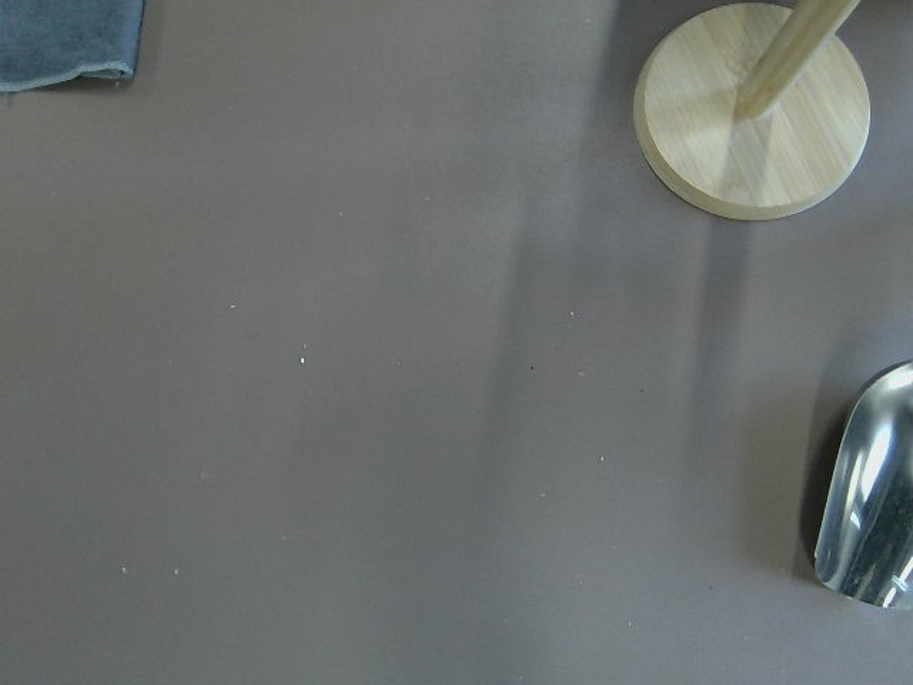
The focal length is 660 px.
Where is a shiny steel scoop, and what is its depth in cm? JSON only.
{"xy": [863, 552], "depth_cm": 37.3}
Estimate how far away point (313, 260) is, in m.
0.442
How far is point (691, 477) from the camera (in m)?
0.401
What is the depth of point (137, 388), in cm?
43.5
